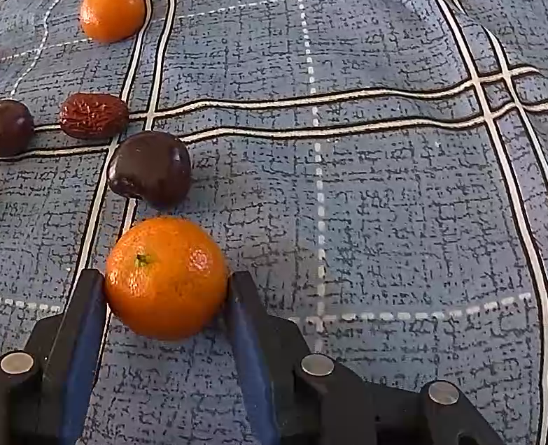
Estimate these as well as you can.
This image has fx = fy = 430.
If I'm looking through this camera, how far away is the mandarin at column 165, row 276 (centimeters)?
10.4
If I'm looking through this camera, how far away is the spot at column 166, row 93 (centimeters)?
17.8
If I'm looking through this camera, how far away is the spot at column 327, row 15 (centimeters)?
18.6
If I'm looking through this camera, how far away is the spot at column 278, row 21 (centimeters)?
19.1
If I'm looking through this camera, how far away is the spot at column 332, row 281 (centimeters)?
13.1
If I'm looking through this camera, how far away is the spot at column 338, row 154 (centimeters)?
15.4
